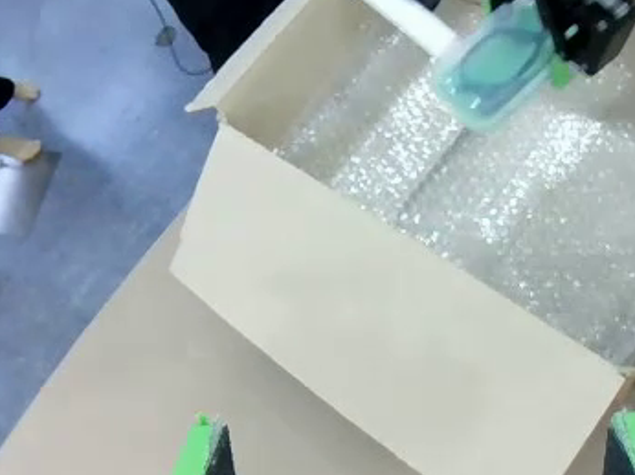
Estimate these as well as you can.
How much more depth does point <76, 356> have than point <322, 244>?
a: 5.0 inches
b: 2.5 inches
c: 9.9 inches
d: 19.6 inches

a

